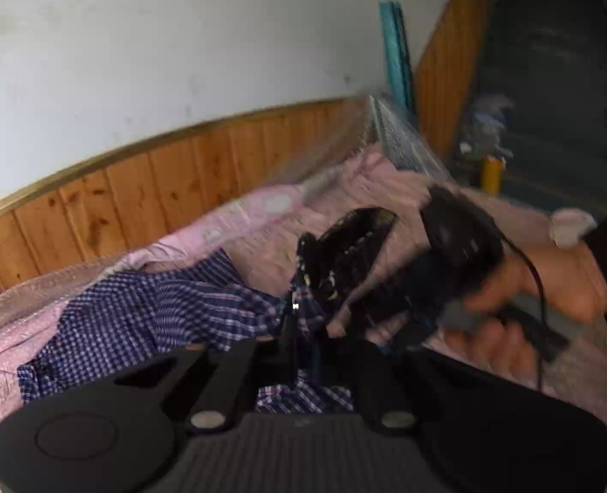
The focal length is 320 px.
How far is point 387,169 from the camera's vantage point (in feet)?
3.014

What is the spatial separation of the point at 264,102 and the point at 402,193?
0.420 metres

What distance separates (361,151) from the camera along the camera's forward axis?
0.918 meters

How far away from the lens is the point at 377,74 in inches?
35.48

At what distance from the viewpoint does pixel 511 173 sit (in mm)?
1315

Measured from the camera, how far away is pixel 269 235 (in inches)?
27.22

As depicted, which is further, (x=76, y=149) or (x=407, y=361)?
(x=76, y=149)

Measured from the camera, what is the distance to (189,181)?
618mm

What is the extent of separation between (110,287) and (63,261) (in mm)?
109

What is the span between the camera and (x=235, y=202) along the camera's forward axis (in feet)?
2.329

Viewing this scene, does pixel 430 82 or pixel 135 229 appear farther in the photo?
pixel 430 82

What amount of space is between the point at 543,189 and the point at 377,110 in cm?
101.7

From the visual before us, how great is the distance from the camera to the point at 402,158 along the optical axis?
0.923 m

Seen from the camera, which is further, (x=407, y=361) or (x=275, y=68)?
(x=275, y=68)

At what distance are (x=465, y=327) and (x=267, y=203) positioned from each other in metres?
0.548

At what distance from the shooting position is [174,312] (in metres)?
0.487

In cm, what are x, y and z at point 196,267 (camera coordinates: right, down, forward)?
(-20.4, 3.9, 58.4)

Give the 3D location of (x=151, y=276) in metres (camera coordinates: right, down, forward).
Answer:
(-0.283, 0.055, 0.546)

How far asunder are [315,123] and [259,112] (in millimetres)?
184

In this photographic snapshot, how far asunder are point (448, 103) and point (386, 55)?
0.562 metres

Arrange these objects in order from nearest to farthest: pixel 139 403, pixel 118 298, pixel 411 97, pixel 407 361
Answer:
1. pixel 139 403
2. pixel 407 361
3. pixel 118 298
4. pixel 411 97

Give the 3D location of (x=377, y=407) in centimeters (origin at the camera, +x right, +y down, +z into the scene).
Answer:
(1.6, 3.5, 6.2)

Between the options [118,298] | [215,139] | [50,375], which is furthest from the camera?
[215,139]
